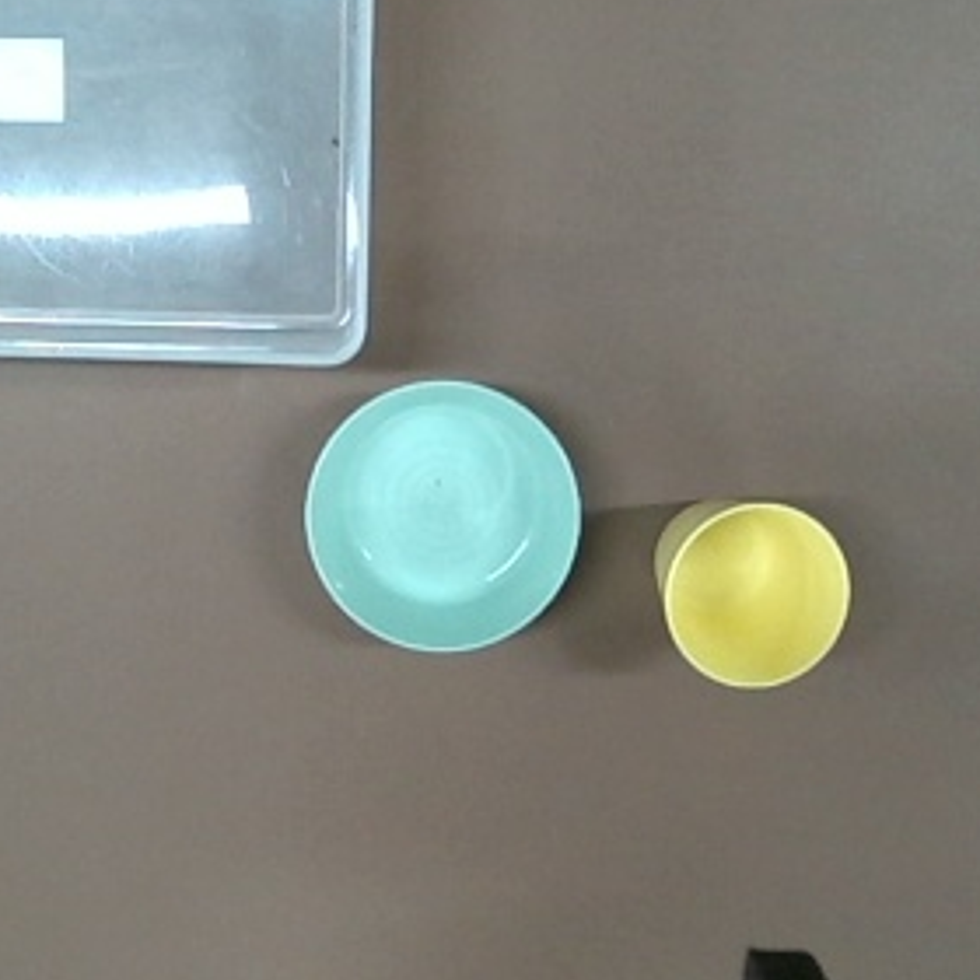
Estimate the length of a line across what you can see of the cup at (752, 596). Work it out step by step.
Actual span ≈ 7.8 cm
Edges: (752, 502), (752, 687)
Apparent span = 687 - 502 = 185 px
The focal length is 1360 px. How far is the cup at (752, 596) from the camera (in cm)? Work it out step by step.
Distance from the camera = focal length * actual span / apparent span = 1360 * 7.8 / 185 = 57.3 cm
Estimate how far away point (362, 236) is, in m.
0.535
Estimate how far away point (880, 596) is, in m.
0.642
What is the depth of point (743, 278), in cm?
61.8
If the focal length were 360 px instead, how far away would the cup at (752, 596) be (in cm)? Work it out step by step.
Distance from the camera = focal length * actual span / apparent span = 360 * 7.8 / 185 = 15.2 cm
